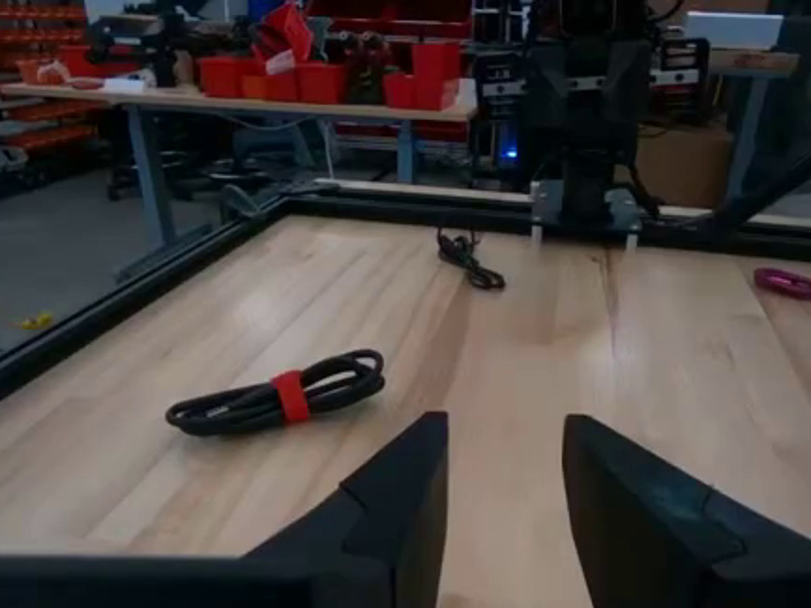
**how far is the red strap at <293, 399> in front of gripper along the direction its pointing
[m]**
about 0.231 meters

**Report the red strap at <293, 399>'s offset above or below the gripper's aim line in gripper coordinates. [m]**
down by 0.100 meters

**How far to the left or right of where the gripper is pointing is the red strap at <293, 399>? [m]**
left by 0.111 meters

